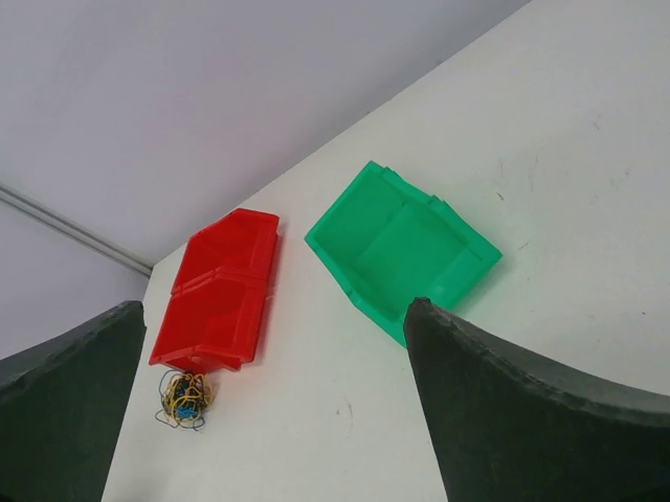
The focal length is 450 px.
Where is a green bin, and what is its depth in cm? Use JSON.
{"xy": [399, 250], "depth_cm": 51.8}
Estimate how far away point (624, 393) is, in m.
0.074
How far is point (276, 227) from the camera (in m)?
0.759
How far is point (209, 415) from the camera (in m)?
0.636
